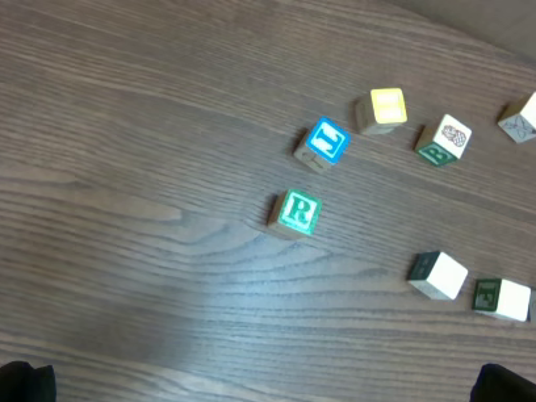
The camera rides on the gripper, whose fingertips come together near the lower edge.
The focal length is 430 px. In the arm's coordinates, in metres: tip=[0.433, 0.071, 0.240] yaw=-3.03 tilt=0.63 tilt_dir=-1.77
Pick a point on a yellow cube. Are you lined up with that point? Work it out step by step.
Yellow cube: at (381, 105)
Spot straight below the gripper: (170, 323)
Offset right in the image ≈ 0.166 m
Offset up in the image ≈ 0.183 m
Image right, in the arm's axes = (cos(yaw), sin(yaw)) = (cos(-3.03), sin(-3.03)) = (-0.994, -0.111)
Image up, in the arm's axes = (-sin(yaw), cos(yaw)) = (0.111, -0.994)
Move = offset right × image right + offset up × image up = 0.166 × (-0.994, -0.111) + 0.183 × (0.111, -0.994) = (-0.145, -0.200) m
New position = tip + move = (0.433, 0.071) + (-0.145, -0.200) = (0.288, -0.129) m
Length of the move = √((-0.145)² + (-0.200)²) = 0.247 m
Lined up (within 0.02 m)? 0.247 ≥ 0.02, so no
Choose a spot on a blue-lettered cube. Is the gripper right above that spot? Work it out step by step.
Blue-lettered cube: at (326, 142)
Spot straight below the gripper: (170, 323)
Offset right in the image ≈ 0.116 m
Offset up in the image ≈ 0.146 m
Image right, in the arm's axes = (cos(yaw), sin(yaw)) = (cos(-3.03), sin(-3.03)) = (-0.994, -0.111)
Image up, in the arm's axes = (-sin(yaw), cos(yaw)) = (0.111, -0.994)
Move = offset right × image right + offset up × image up = 0.116 × (-0.994, -0.111) + 0.146 × (0.111, -0.994) = (-0.099, -0.158) m
New position = tip + move = (0.433, 0.071) + (-0.099, -0.158) = (0.334, -0.087) m
Length of the move = √((-0.099)² + (-0.158)²) = 0.186 m
Lined up (within 0.02 m)? 0.186 ≥ 0.02, so no
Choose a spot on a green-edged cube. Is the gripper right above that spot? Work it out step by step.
Green-edged cube: at (293, 217)
Spot straight below the gripper: (170, 323)
Offset right in the image ≈ 0.089 m
Offset up in the image ≈ 0.083 m
Image right, in the arm's axes = (cos(yaw), sin(yaw)) = (cos(-3.03), sin(-3.03)) = (-0.994, -0.111)
Image up, in the arm's axes = (-sin(yaw), cos(yaw)) = (0.111, -0.994)
Move = offset right × image right + offset up × image up = 0.089 × (-0.994, -0.111) + 0.083 × (0.111, -0.994) = (-0.079, -0.092) m
New position = tip + move = (0.433, 0.071) + (-0.079, -0.092) = (0.354, -0.021) m
Length of the move = √((-0.079)² + (-0.092)²) = 0.121 m
Lined up (within 0.02 m)? 0.121 ≥ 0.02, so no
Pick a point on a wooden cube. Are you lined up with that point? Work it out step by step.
Wooden cube: at (530, 113)
Spot straight below the gripper: (170, 323)
Offset right in the image ≈ 0.321 m
Offset up in the image ≈ 0.195 m
Image right, in the arm's axes = (cos(yaw), sin(yaw)) = (cos(-3.03), sin(-3.03)) = (-0.994, -0.111)
Image up, in the arm's axes = (-sin(yaw), cos(yaw)) = (0.111, -0.994)
Move = offset right × image right + offset up × image up = 0.321 × (-0.994, -0.111) + 0.195 × (0.111, -0.994) = (-0.297, -0.229) m
New position = tip + move = (0.433, 0.071) + (-0.297, -0.229) = (0.136, -0.158) m
Length of the move = √((-0.297)² + (-0.229)²) = 0.375 m
Lined up (within 0.02 m)? 0.375 ≥ 0.02, so no
